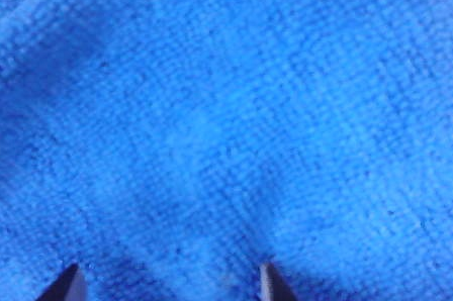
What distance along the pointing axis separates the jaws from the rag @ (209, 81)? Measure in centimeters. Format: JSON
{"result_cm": 2.6}

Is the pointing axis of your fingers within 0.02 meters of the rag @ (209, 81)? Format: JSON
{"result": false}

